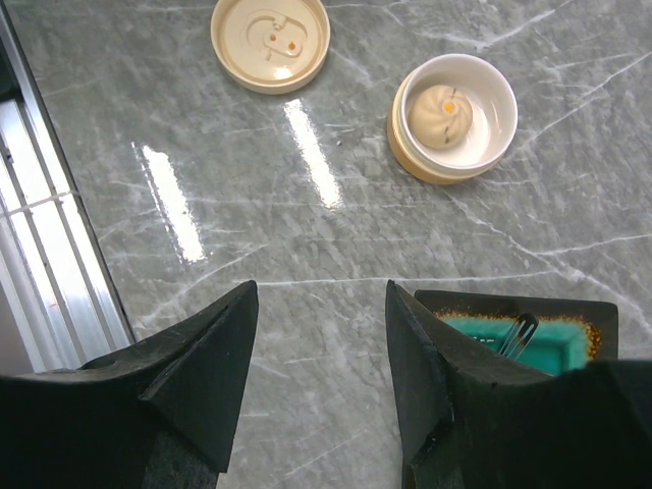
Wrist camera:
Only counting the approach direction, the lid at pixel (270, 43) is forward of the fingertip plane by 0.33 meters.
Only counting the approach direction, the round cream bowl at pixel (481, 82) is forward of the fingertip plane by 0.28 meters.
Measured against the claw, the lid at pixel (270, 43) lies left.
With the gripper as reference, the round cream bowl sits to the right.
